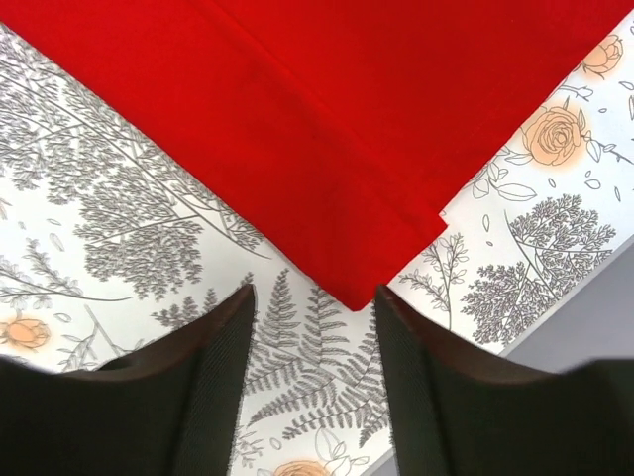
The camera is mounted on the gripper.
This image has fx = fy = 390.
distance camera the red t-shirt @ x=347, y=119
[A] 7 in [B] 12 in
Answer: [A]
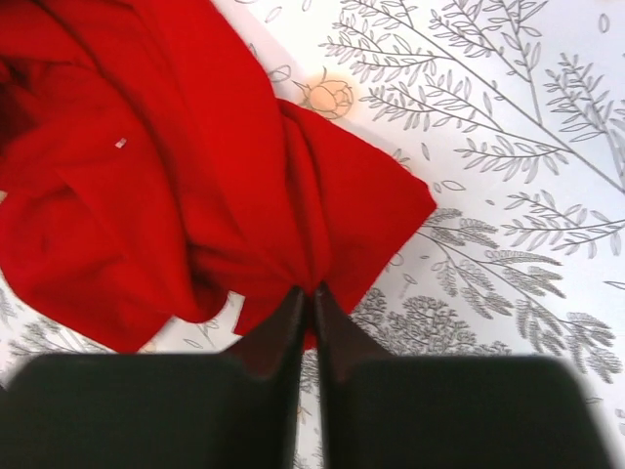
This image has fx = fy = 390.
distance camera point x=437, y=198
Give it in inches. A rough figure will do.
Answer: 6 in
